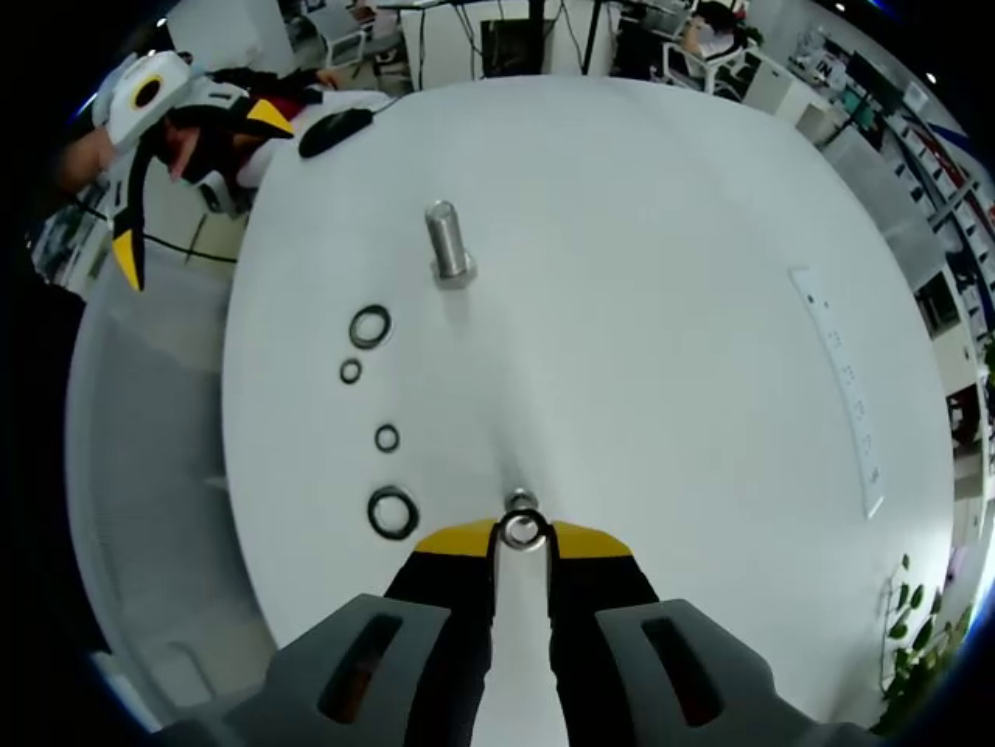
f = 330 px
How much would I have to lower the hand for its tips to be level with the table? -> 6.2 cm.
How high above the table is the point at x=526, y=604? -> 0.0 cm.
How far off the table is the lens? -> 20.0 cm.
